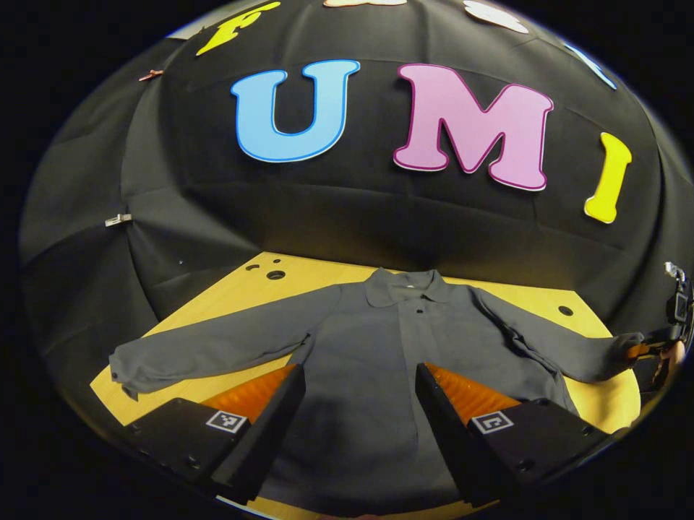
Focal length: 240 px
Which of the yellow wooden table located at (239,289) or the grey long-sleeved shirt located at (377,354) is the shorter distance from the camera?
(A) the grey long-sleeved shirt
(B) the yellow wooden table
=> A
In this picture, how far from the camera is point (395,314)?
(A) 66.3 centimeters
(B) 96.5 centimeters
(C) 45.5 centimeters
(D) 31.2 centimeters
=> C
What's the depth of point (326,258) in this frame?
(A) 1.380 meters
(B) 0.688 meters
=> B
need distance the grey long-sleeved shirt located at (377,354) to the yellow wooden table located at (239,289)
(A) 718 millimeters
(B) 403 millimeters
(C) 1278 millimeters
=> B
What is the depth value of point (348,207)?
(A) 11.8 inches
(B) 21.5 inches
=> B
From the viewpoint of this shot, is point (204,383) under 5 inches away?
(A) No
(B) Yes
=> A
